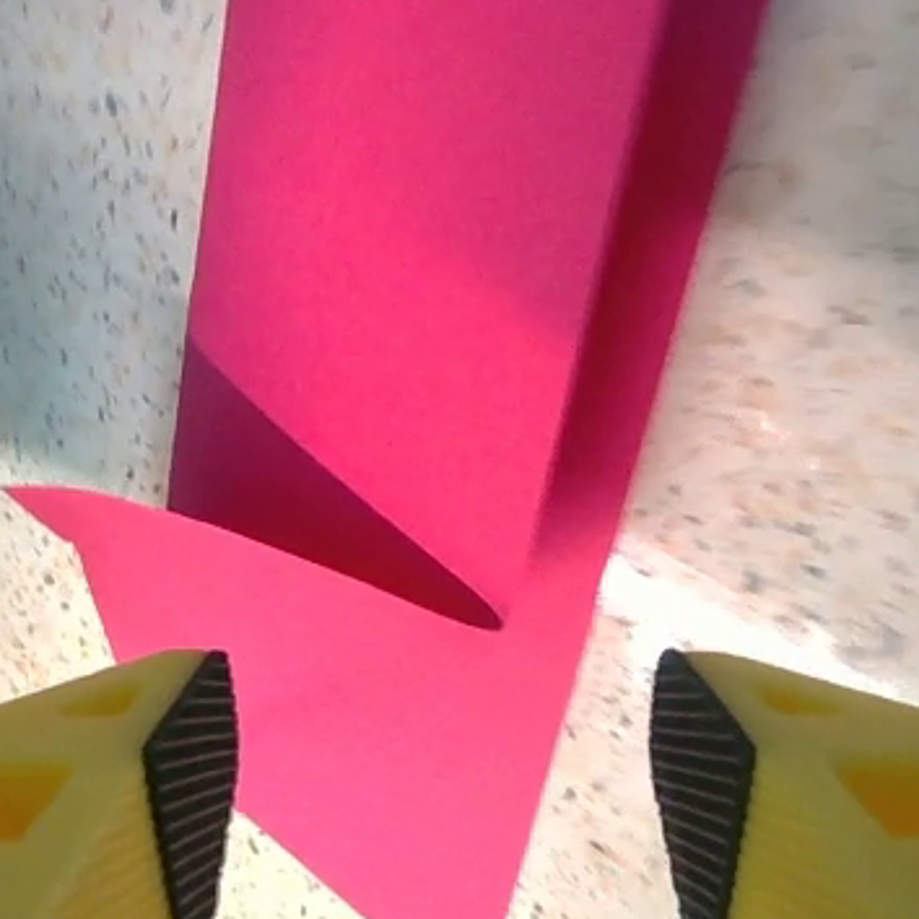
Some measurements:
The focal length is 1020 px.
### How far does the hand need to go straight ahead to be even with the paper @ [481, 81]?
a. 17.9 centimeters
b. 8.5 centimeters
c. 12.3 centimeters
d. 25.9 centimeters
b.

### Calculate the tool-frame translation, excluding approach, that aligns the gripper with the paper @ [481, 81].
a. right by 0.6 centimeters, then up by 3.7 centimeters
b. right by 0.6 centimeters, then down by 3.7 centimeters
a.

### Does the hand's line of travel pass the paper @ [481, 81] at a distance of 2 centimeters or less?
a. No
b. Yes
a.

